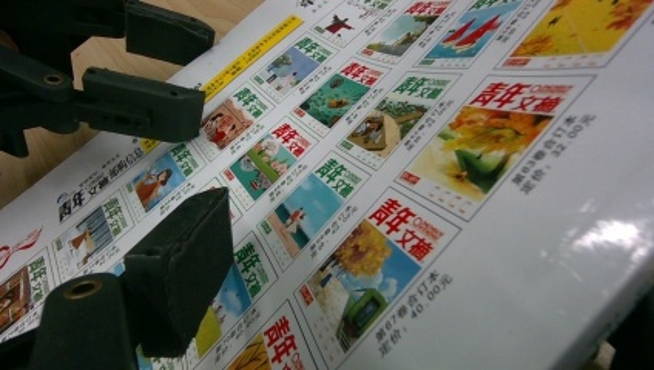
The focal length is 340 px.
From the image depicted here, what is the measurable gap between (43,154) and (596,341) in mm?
268

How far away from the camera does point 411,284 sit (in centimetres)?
7.0

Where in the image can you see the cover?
(431, 154)

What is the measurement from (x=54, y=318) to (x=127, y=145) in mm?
135

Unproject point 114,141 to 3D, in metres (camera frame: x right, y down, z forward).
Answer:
(-0.109, -0.023, 0.172)

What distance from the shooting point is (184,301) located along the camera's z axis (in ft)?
0.214

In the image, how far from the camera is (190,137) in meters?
0.145

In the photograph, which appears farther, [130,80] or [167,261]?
[130,80]

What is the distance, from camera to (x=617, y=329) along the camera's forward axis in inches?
2.20

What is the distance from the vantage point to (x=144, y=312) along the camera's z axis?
0.061m

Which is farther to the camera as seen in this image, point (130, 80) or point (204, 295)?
point (130, 80)

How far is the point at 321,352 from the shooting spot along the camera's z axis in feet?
0.240

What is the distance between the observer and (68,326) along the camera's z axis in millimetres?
50

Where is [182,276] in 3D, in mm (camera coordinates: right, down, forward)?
(-28, 18, 65)

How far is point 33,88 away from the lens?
11.1 centimetres

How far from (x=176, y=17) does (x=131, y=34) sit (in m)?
0.024
